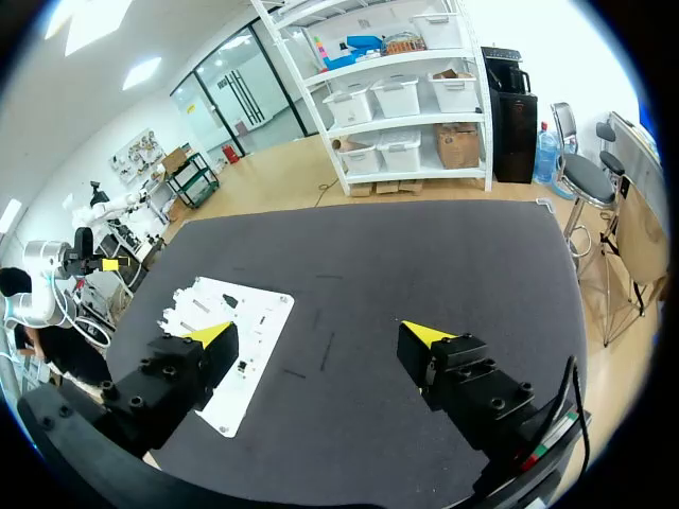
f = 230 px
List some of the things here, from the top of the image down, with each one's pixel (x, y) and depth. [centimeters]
- white plastic bin: [396, 94]; 101.6 cm
- white plastic bin: [458, 94]; 85.2 cm
- white plastic bin: [350, 106]; 115.8 cm
- cardboard box: [457, 143]; 110.6 cm
- white plastic bin: [399, 148]; 126.8 cm
- white plastic bin: [364, 160]; 143.8 cm
- cardboard box: [173, 161]; 248.5 cm
- cardboard box: [415, 186]; 141.9 cm
- cardboard box: [387, 187]; 153.2 cm
- cardboard box: [361, 190]; 163.2 cm
- cardboard box: [178, 210]; 294.6 cm
- white plastic board: [260, 317]; 34.7 cm

